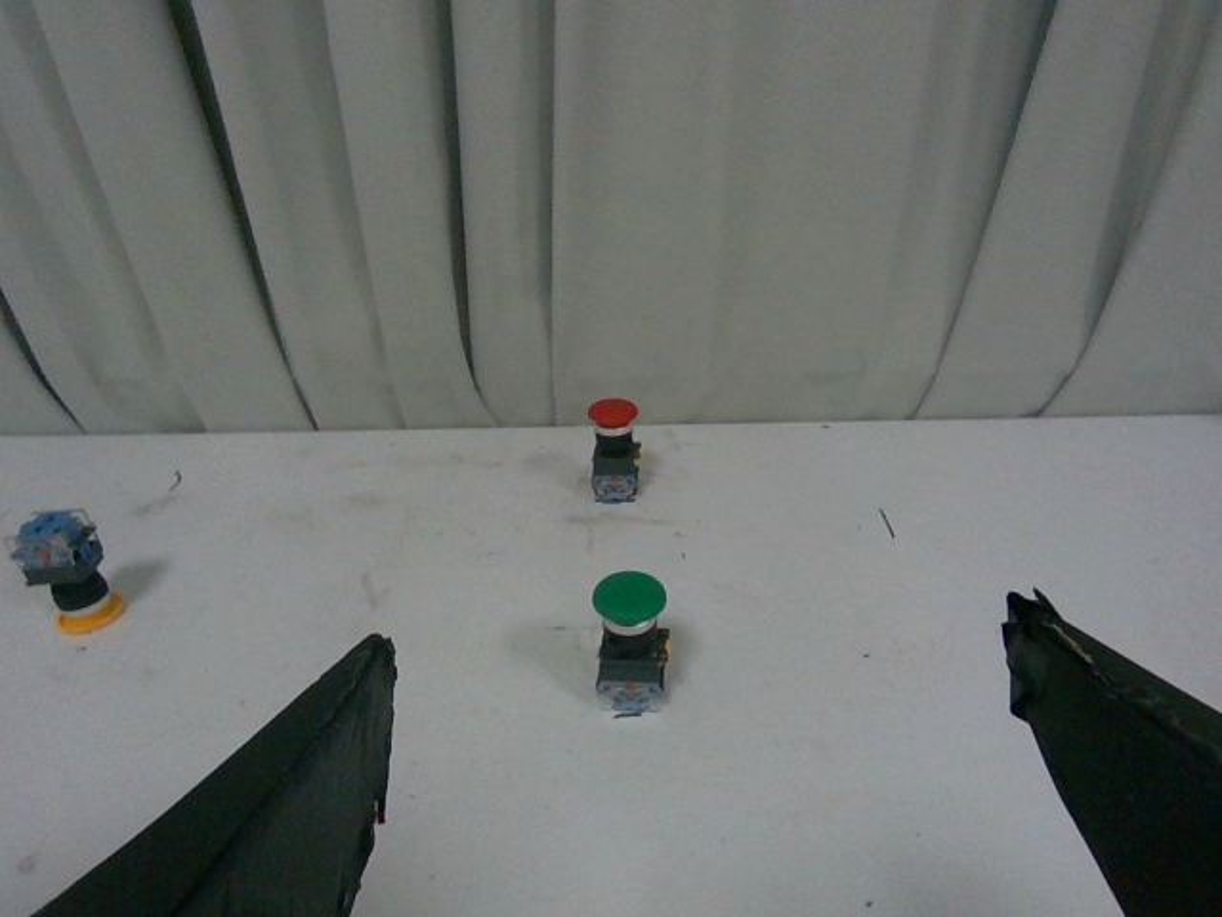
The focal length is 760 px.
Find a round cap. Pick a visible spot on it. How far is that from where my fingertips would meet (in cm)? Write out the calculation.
Where the fingertips would meet: pixel (671, 638), depth: about 10.0 cm
Round cap: pixel (631, 597), depth: about 39.7 cm
Forward = object depth - fingertip depth = 39.7 - 10.0 = 29.7 cm
Right of the fingertips: about 0.2 cm
Down from the fingertips: about 4.5 cm
Distance = sqrt(forward^2 + right^2 + down^2) = sqrt(29.7^2 + 0.2^2 + 4.5^2) = 30.0 cm
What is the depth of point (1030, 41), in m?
0.528
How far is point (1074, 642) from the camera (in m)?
0.092
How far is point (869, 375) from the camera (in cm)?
66.7
